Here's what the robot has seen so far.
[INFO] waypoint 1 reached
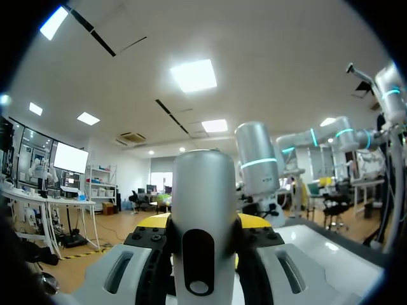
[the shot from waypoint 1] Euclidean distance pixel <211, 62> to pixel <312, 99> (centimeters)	232
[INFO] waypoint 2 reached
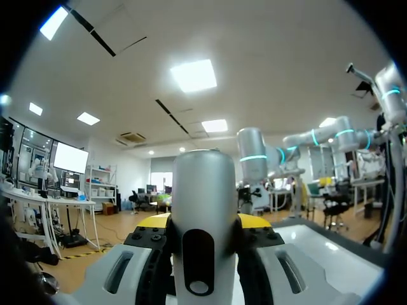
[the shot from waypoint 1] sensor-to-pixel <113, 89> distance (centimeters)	178
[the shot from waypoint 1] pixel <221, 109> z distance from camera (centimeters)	286
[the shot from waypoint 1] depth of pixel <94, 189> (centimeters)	308
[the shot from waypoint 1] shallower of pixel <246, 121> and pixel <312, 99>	pixel <312, 99>
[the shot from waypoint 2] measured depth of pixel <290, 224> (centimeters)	62
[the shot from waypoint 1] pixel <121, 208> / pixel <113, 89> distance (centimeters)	445
